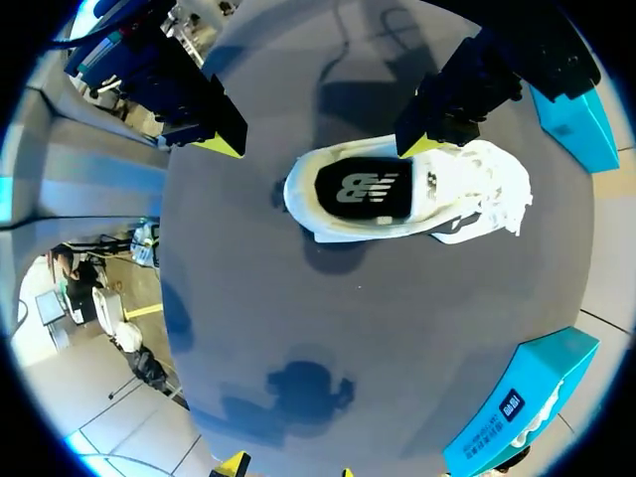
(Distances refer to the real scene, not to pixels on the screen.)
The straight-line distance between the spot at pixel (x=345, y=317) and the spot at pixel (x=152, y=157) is 67.2 centimeters.
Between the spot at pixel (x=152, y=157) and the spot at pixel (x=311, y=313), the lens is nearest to the spot at pixel (x=311, y=313).
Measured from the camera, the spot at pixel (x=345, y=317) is 24.0 centimeters away.
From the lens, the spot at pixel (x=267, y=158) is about 23.8 centimeters away.
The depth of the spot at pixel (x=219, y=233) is 25.1 centimeters.
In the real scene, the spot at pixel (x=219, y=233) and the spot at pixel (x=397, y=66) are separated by 34.0 centimeters, point to point.
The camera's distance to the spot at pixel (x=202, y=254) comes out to 25.6 centimeters.
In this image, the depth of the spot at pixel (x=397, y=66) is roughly 21.1 centimeters.
